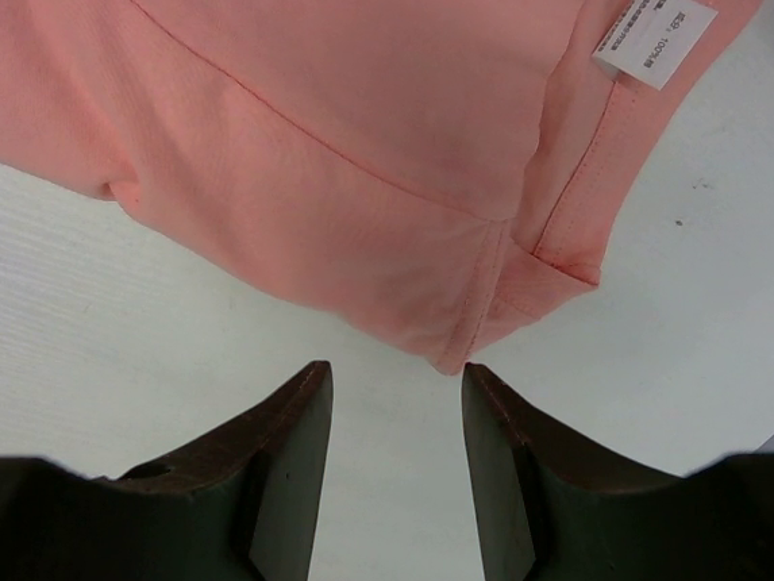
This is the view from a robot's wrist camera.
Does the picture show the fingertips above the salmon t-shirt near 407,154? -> no
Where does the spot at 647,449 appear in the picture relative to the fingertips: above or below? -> below
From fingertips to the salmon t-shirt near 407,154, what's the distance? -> approximately 7.0 centimeters
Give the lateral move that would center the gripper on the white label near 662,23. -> right: 8.2 centimeters
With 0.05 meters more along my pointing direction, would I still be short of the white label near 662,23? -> yes
